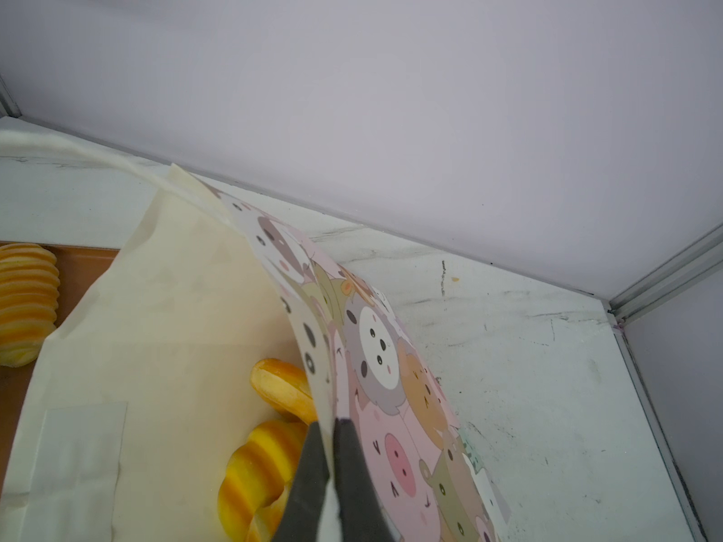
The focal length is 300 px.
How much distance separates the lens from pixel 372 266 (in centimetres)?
48.4

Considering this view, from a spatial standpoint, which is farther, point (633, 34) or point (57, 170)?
point (57, 170)

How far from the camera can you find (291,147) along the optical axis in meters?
0.478

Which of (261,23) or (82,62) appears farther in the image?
(82,62)

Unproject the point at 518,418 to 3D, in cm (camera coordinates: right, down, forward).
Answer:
(18.8, 16.7, 40.0)

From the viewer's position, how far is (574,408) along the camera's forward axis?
1.408 feet

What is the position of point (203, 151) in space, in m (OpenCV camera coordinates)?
(-0.285, -0.201, 0.508)

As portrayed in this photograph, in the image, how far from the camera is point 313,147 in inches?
18.59

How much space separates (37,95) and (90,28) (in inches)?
8.44

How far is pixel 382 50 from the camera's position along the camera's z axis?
1.212 feet

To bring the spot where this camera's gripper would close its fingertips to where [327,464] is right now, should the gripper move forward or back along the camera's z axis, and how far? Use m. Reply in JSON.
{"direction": "back", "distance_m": 0.022}

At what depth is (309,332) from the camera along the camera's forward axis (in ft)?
0.311

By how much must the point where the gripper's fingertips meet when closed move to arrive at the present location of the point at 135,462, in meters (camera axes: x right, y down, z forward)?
(-0.130, 0.065, 0.083)

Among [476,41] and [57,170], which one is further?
[57,170]

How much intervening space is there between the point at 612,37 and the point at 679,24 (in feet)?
0.168

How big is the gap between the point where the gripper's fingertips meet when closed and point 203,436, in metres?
0.169

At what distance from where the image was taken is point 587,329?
0.516 meters

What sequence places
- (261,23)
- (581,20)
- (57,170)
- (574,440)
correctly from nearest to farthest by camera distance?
(581,20), (261,23), (574,440), (57,170)

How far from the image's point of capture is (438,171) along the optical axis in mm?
471

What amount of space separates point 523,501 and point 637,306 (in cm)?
40.0

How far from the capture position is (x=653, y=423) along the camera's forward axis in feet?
1.485

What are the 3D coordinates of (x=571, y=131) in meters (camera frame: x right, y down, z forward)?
(0.260, -0.165, 0.407)

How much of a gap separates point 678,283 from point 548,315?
0.632 ft

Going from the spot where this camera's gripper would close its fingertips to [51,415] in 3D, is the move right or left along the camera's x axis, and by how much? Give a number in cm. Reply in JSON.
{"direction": "left", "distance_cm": 15.5}

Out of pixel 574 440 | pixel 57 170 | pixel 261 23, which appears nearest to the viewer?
pixel 261 23

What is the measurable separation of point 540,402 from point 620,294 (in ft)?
0.976

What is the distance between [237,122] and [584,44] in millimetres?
451
